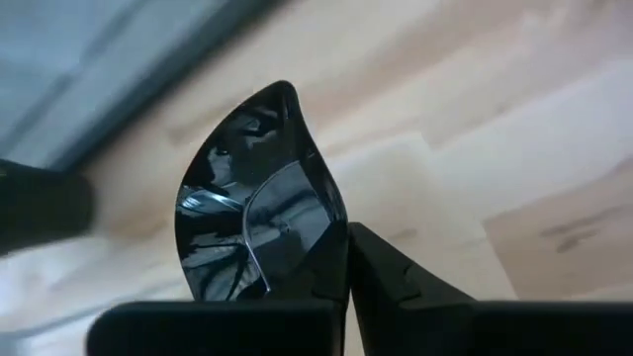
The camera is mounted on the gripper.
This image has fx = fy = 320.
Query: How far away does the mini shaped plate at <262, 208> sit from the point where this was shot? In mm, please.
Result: It's about 123 mm away.
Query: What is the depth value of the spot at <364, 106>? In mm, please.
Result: Approximately 191 mm.
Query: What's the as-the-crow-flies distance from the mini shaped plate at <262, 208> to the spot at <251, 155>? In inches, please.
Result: About 0.8 in, straight-line.
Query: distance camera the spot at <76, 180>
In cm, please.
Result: It's about 31.0 cm away.
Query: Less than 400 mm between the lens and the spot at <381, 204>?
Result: yes
